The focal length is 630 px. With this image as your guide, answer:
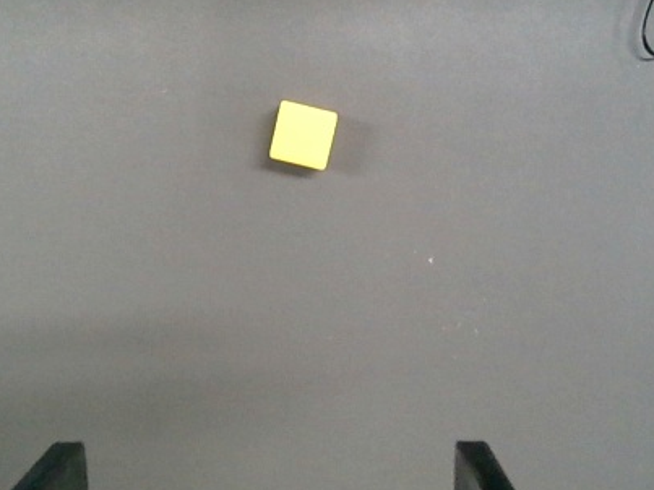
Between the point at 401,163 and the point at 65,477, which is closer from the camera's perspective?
the point at 65,477

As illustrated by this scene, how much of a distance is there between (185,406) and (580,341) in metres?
0.402

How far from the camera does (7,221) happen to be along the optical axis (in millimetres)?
591

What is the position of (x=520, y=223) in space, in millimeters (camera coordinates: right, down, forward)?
(185, -21, 612)

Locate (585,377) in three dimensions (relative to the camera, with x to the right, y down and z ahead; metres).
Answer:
(0.261, 0.134, 0.645)

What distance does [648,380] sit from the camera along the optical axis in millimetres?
648

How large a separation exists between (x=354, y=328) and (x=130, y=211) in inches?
9.67

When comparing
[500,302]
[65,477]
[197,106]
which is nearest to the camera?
[65,477]

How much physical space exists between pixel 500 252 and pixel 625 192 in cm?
13.1

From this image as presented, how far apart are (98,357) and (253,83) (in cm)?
31.2

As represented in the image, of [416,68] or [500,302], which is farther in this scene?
[500,302]

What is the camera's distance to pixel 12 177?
583 mm

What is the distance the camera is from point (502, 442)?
65.5cm

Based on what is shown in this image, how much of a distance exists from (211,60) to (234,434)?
1.214 feet

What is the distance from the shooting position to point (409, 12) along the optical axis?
0.571 meters

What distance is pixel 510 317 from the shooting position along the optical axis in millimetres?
630

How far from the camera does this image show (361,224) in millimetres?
606

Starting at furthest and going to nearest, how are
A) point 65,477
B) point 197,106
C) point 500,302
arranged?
point 500,302 → point 197,106 → point 65,477

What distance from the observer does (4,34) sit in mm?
559

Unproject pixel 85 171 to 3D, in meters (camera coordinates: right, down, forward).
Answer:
(-0.230, -0.070, 0.585)

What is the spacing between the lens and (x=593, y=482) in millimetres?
668

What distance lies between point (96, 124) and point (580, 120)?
0.453 metres

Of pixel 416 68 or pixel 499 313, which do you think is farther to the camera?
pixel 499 313
